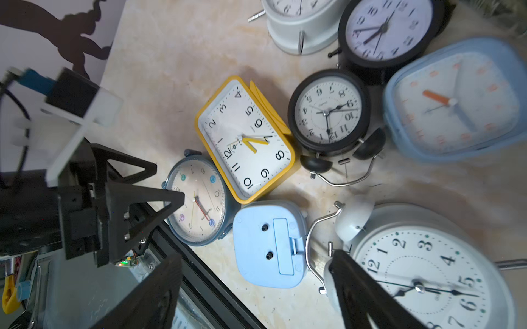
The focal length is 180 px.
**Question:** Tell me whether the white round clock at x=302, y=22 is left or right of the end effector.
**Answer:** The answer is right.

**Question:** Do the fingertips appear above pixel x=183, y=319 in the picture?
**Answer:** Yes.

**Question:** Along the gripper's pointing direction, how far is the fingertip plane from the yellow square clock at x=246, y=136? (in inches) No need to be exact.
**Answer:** Estimated 7 in.

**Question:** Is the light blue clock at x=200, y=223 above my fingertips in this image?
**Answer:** Yes.

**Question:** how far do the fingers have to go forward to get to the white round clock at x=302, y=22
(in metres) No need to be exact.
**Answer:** That'd be 0.19 m.

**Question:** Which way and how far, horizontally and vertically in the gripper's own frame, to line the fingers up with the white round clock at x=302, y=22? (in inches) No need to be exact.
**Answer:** The gripper should go 2 in to the right and 5 in up.

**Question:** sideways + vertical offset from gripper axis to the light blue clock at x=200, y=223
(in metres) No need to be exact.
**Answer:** The alignment correction needed for the light blue clock at x=200, y=223 in the tool frame is 0.09 m to the left and 0.12 m down.

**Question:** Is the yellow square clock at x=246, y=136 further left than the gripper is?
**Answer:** Yes.

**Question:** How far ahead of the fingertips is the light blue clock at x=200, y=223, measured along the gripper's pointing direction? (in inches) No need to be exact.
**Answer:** Roughly 6 in ahead of the tips.

